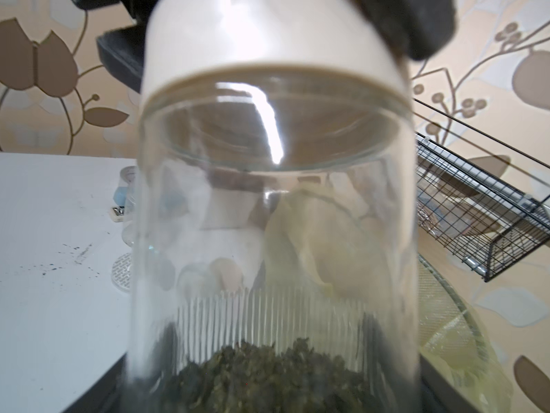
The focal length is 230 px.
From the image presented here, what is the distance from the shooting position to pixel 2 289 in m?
0.326

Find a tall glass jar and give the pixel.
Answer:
(271, 231)

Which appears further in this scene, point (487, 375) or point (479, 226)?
point (479, 226)

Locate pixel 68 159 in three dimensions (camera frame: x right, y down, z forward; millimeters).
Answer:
(-561, -119, 595)

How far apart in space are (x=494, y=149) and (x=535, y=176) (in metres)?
0.067

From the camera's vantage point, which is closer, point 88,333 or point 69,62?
point 88,333

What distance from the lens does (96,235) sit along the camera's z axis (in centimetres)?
46.2

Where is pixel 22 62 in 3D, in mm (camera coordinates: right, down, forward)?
(-582, -308, 496)

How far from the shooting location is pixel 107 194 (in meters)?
0.562

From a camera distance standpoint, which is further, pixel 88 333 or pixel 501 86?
pixel 501 86

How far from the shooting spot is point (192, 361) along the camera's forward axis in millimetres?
67

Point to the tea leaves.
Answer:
(268, 371)

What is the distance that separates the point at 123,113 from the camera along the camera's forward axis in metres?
0.695

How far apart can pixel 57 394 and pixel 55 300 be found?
0.130m

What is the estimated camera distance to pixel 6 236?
0.382 meters

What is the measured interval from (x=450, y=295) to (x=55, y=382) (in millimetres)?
516

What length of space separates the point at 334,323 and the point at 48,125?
2.812 feet

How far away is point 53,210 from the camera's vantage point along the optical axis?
0.461 meters

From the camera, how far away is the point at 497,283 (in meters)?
0.423
